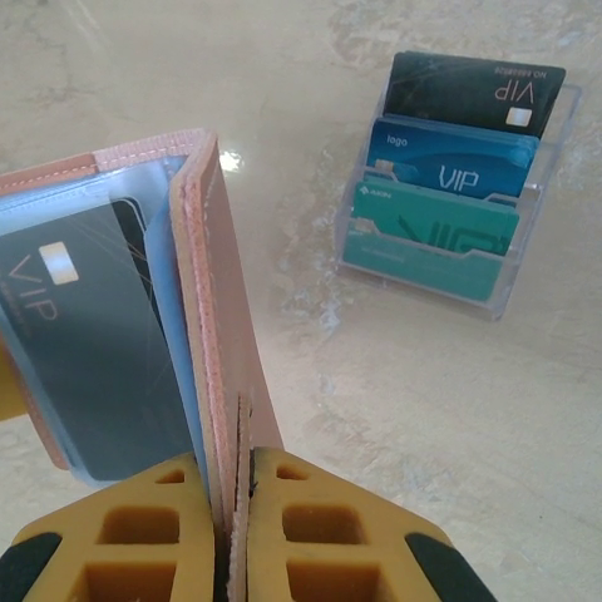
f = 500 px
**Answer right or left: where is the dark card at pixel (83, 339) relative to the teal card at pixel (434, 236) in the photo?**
left

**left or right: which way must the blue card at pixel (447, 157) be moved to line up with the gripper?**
left

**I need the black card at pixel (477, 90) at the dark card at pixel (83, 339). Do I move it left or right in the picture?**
left

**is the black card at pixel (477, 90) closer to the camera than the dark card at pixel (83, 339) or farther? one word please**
farther

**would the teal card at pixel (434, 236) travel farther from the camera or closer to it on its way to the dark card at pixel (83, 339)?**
closer

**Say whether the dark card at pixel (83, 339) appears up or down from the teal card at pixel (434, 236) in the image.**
down

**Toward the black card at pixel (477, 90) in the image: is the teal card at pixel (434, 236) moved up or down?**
up

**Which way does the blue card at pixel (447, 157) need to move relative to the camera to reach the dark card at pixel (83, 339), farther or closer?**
closer

